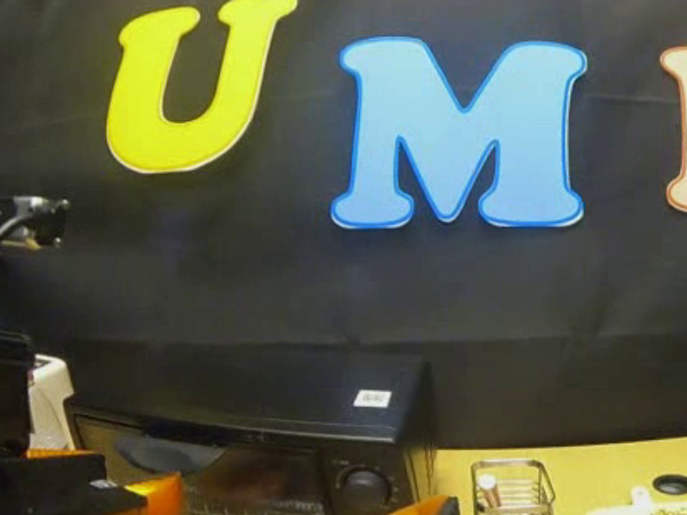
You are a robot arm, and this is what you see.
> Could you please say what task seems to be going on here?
Unclear, perhaps approaching the black oven
> Would you say the spot at (401,487) or the spot at (389,170) is farther from the camera?
Measured from the camera, the farther of the spot at (401,487) and the spot at (389,170) is the spot at (389,170).
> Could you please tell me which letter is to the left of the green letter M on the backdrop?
The M is blue, not green; a yellow U is to its left.
> I'd like to know which is nearer the camera: the spot at (414,390) or the spot at (476,89).
From the camera's viewpoint, the closer of the spot at (414,390) and the spot at (476,89) is the spot at (414,390).
> What distance is the spot at (654,389) from the camera at?
Looking through the camera, the spot at (654,389) is about 65.3 centimeters away.
> Farther one, the oven at (265,452) or the spot at (416,14)?
Between the oven at (265,452) and the spot at (416,14), the more distant from the lens is the spot at (416,14).
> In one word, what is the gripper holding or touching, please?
Nothing
